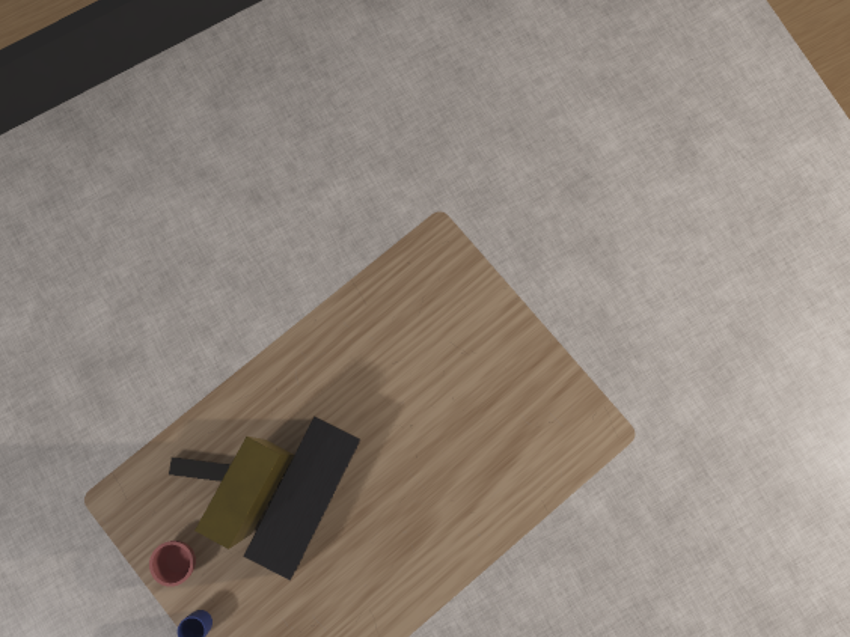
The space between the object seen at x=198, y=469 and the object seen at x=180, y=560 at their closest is 74mm.
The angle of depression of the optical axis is 79 deg.
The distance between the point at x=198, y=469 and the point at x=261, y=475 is 172mm.
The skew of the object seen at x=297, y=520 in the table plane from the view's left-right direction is 64 deg.
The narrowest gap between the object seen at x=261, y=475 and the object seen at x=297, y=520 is 6mm.
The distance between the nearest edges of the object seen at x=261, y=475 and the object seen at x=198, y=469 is 9mm.
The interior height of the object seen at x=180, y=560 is 38mm.
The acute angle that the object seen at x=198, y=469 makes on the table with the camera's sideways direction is 6 deg.
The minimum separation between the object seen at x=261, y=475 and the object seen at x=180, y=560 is 45mm.
